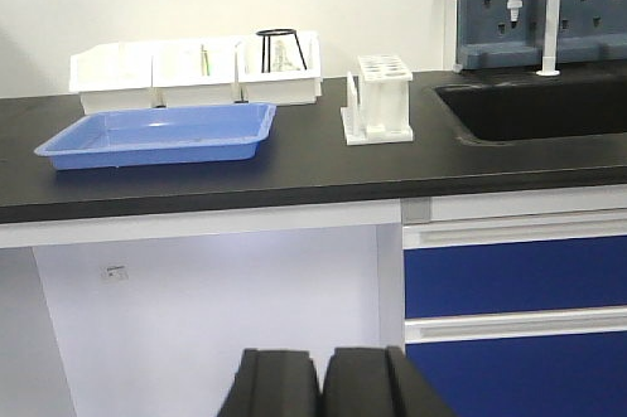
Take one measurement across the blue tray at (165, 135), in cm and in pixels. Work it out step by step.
True size ≈ 33.5 cm
Opposite edges: (44, 142), (269, 130)
Size in pixels = √((269 - 44)² + (142 - 130)²) = 225 px
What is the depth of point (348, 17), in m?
1.404
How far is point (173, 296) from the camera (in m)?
1.237
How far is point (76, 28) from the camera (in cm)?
142.3
